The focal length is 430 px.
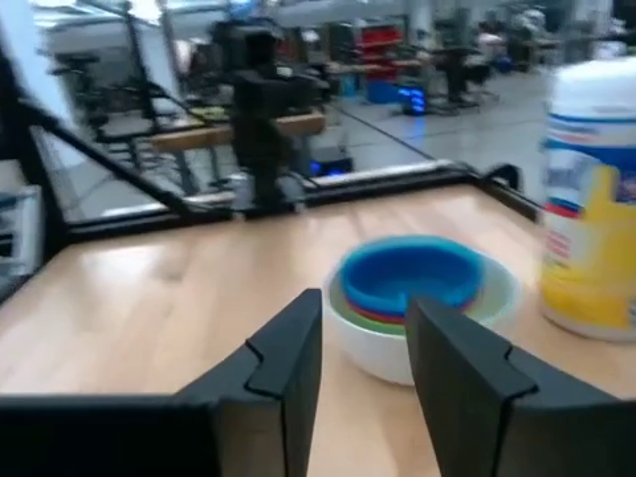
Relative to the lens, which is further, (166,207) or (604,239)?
(166,207)

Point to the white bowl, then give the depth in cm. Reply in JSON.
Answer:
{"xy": [372, 349], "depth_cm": 31.3}

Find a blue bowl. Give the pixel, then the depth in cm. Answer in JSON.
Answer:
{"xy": [411, 274], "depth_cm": 40.3}

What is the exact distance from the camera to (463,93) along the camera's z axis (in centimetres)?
455.4

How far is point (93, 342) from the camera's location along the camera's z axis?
1.475ft

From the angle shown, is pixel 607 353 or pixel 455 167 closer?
pixel 607 353

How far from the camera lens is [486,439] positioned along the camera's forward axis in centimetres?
6.4

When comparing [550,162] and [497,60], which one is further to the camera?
[497,60]

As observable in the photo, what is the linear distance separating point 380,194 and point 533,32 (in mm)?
4680

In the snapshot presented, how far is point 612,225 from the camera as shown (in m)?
0.312

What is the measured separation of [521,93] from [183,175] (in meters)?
4.324

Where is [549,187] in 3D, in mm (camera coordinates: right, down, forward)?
(192, -42, 349)

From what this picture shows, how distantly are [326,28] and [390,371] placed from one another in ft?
14.872

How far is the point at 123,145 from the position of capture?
2031 millimetres

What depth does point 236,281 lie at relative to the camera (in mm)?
532

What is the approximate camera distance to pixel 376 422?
0.300m

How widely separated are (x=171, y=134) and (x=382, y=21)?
314.9cm

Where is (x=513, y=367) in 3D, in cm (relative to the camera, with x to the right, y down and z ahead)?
(3.1, 2.0, 6.6)

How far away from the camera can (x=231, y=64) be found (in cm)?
54.5
